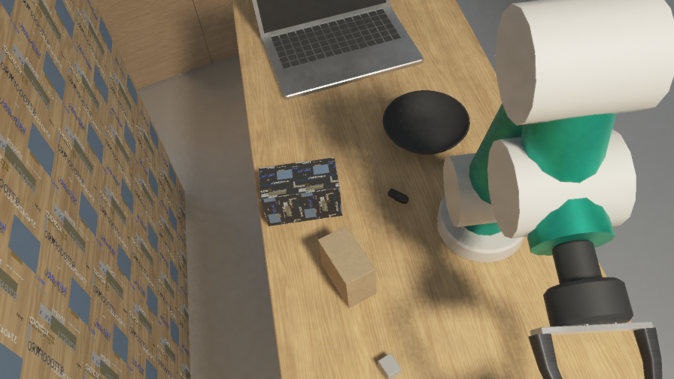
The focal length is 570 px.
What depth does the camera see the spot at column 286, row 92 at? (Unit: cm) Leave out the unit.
114.6
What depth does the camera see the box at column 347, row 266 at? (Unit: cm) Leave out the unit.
81.9
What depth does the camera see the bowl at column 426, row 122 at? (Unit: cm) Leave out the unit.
108.1
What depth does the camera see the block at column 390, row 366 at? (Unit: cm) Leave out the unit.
78.5
